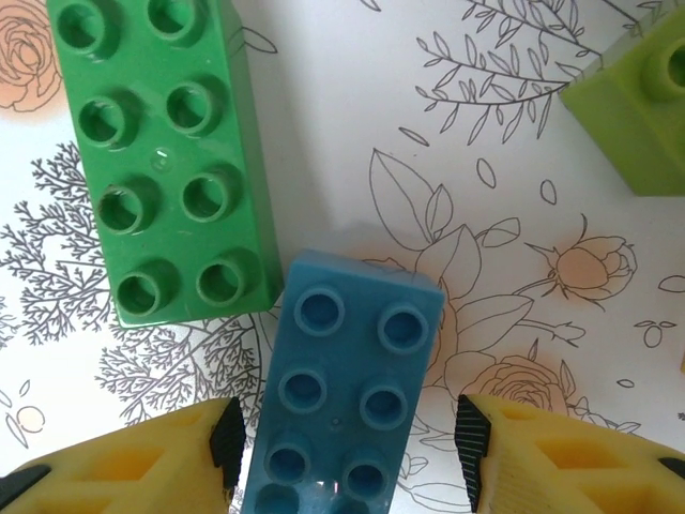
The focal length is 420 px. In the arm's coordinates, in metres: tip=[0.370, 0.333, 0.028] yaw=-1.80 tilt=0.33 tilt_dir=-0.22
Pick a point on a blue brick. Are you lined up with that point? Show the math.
Blue brick: pixel (345, 386)
Spot straight below the gripper: (350, 415)
Error right in the picture ≈ 0.000 m
Error up in the picture ≈ 0.009 m
Picture right, in the arm's axes = (cos(yaw), sin(yaw)) = (cos(-1.80), sin(-1.80)) = (-0.227, -0.974)
Picture up, in the arm's axes = (-sin(yaw), cos(yaw)) = (0.974, -0.227)
Move = error right · picture right + error up · picture up = 0.000 · (-0.227, -0.974) + 0.009 · (0.974, -0.227) = (0.009, -0.002) m
Target = tip + move = (0.370, 0.333) + (0.009, -0.002) = (0.379, 0.331) m
Length of the move = √(0.009² + (-0.002)²) = 0.009 m
Lined up (within 0.02 m)? 0.009 < 0.02, so yes
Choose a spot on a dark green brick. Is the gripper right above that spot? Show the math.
Dark green brick: pixel (171, 161)
Spot straight below the gripper: (350, 415)
Error right in the picture ≈ -0.032 m
Error up in the picture ≈ 0.055 m
Picture right, in the arm's axes = (cos(yaw), sin(yaw)) = (cos(-1.80), sin(-1.80)) = (-0.227, -0.974)
Picture up, in the arm's axes = (-sin(yaw), cos(yaw)) = (0.974, -0.227)
Move = error right · picture right + error up · picture up = -0.032 · (-0.227, -0.974) + 0.055 · (0.974, -0.227) = (0.061, 0.019) m
Target = tip + move = (0.370, 0.333) + (0.061, 0.019) = (0.431, 0.352) m
Length of the move = √(0.061² + 0.019²) = 0.064 m
Lined up (within 0.02 m)? 0.064 ≥ 0.02, so no
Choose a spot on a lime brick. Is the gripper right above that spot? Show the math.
Lime brick: pixel (639, 107)
Spot straight below the gripper: (350, 415)
Error right in the picture ≈ 0.055 m
Error up in the picture ≈ 0.064 m
Picture right, in the arm's axes = (cos(yaw), sin(yaw)) = (cos(-1.80), sin(-1.80)) = (-0.227, -0.974)
Picture up, in the arm's axes = (-sin(yaw), cos(yaw)) = (0.974, -0.227)
Move = error right · picture right + error up · picture up = 0.055 · (-0.227, -0.974) + 0.064 · (0.974, -0.227) = (0.050, -0.068) m
Target = tip + move = (0.370, 0.333) + (0.050, -0.068) = (0.420, 0.265) m
Length of the move = √(0.050² + (-0.068)²) = 0.084 m
Lined up (within 0.02 m)? 0.084 ≥ 0.02, so no
